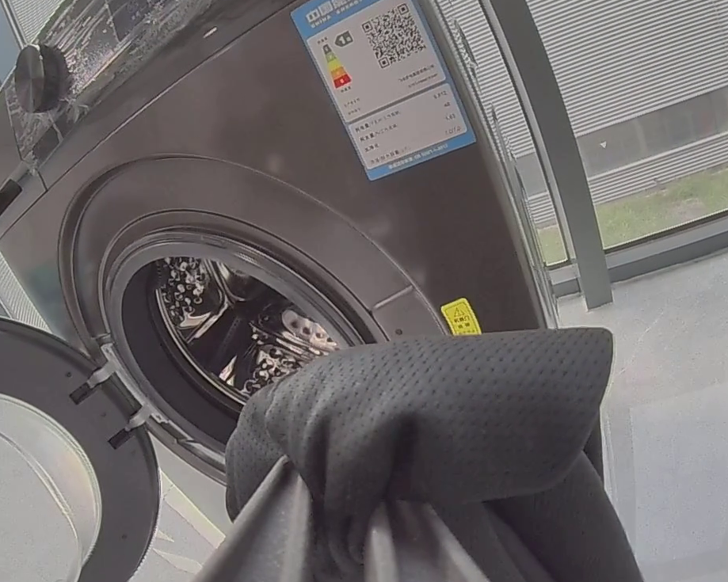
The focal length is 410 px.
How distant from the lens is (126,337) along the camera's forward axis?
0.424 m

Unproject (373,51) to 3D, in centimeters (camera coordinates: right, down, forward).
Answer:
(0.7, -12.8, 19.8)

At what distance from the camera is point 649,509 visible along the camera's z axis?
511mm

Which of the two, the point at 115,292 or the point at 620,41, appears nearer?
the point at 115,292

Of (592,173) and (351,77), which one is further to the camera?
(592,173)

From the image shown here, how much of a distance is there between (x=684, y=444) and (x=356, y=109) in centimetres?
71.9

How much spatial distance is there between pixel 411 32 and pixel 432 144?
0.062m

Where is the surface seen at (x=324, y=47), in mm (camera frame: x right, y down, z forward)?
(-20, -134, 203)

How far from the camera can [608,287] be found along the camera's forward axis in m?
0.904

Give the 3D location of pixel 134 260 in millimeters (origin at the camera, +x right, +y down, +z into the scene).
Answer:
(-212, -25, 346)

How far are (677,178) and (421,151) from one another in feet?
3.340

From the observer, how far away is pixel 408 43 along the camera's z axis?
192 millimetres

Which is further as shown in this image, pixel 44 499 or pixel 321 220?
pixel 44 499

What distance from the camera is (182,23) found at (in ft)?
0.677

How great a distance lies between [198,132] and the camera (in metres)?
0.253

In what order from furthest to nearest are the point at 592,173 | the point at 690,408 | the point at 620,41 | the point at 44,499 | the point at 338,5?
the point at 592,173 → the point at 620,41 → the point at 690,408 → the point at 44,499 → the point at 338,5

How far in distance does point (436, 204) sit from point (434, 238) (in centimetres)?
2.3

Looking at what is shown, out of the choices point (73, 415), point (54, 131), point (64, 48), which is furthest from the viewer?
point (73, 415)

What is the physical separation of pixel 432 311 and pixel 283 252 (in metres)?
0.116

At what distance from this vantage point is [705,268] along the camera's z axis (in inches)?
32.95

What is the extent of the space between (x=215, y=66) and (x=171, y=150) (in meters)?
0.075

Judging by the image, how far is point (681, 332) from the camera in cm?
74.0

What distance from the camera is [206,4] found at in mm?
197
